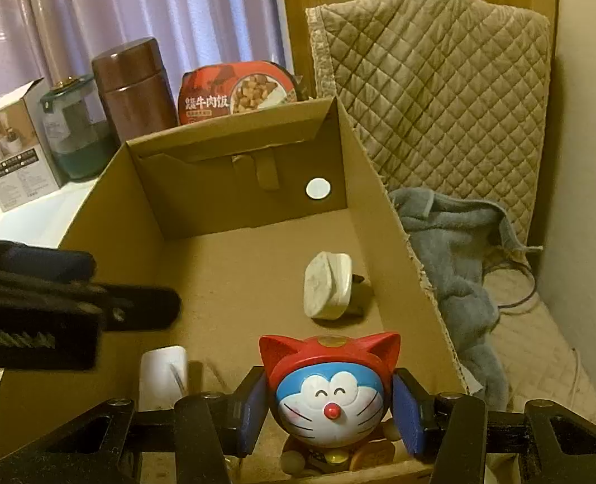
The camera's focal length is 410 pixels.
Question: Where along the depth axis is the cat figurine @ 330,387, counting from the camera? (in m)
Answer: Somewhere near 0.119 metres.

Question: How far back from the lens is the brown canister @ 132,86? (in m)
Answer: Depth: 0.552 metres.

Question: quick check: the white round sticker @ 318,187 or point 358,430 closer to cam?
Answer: Point 358,430 is nearer the lens.

